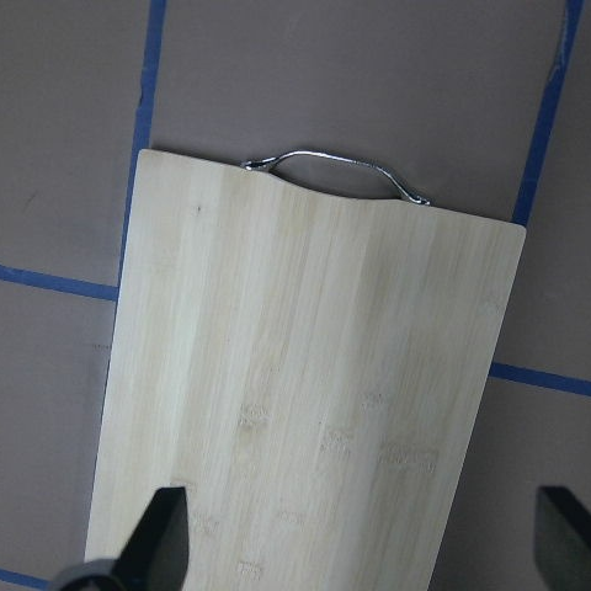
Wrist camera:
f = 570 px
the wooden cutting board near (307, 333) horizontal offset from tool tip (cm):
left: 1.7
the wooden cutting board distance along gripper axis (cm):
20.5
